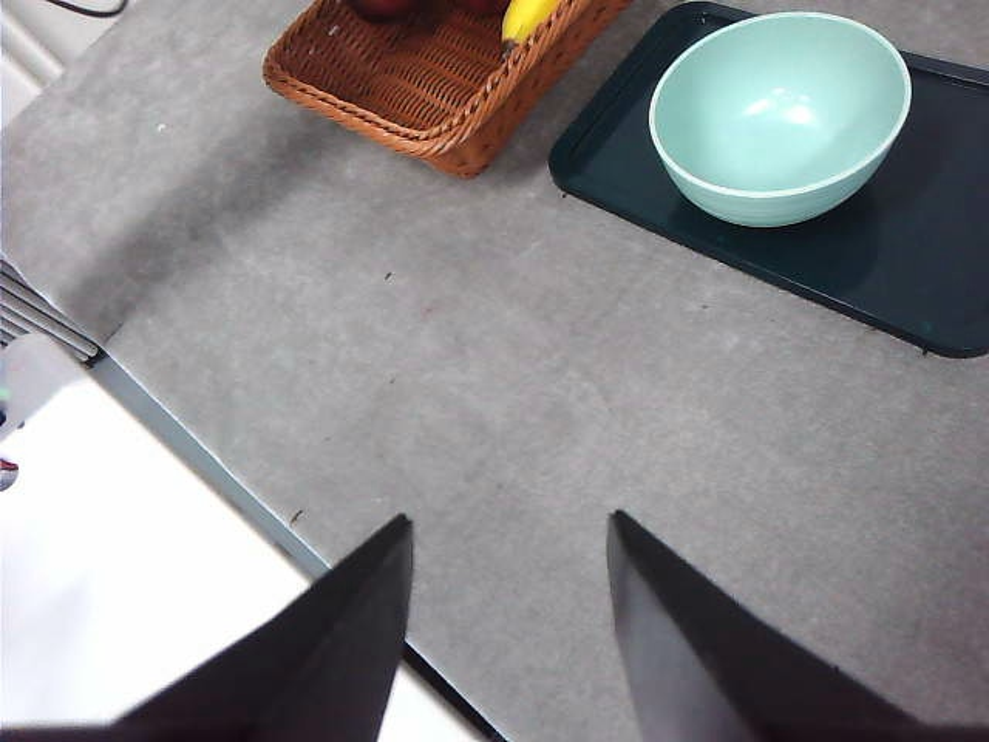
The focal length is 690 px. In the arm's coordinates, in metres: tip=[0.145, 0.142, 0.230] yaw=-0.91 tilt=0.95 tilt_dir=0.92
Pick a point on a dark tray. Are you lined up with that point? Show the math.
Dark tray: at (898, 258)
Spot straight below the gripper: (672, 680)
Offset right in the image: about 0.132 m
Offset up in the image: about 0.186 m
Image right, in the arm's axes = (cos(yaw), sin(yaw)) = (cos(-0.91), sin(-0.91)) = (0.614, -0.790)
Image up, in the arm's axes = (-sin(yaw), cos(yaw)) = (0.790, 0.614)
Move = offset right * image right + offset up * image up = 0.132 * (0.614, -0.790) + 0.186 * (0.790, 0.614) = (0.228, 0.010) m
Target = tip + move = (0.145, 0.142) + (0.228, 0.010) = (0.373, 0.152) m
Length of the move = sqrt(0.228^2 + 0.010^2) = 0.228 m
Lined up (within 0.02 m)? 0.228 >= 0.02, so no
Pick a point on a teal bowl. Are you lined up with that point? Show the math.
Teal bowl: at (778, 115)
Spot straight below the gripper: (672, 680)
Offset right in the image: about 0.094 m
Offset up in the image: about 0.289 m
Image right, in the arm's axes = (cos(yaw), sin(yaw)) = (cos(-0.91), sin(-0.91)) = (0.614, -0.790)
Image up, in the arm's axes = (-sin(yaw), cos(yaw)) = (0.790, 0.614)
Move = offset right * image right + offset up * image up = 0.094 * (0.614, -0.790) + 0.289 * (0.790, 0.614) = (0.286, 0.103) m
Target = tip + move = (0.145, 0.142) + (0.286, 0.103) = (0.431, 0.245) m
Length of the move = sqrt(0.286^2 + 0.103^2) = 0.304 m
Lined up (within 0.02 m)? 0.304 >= 0.02, so no
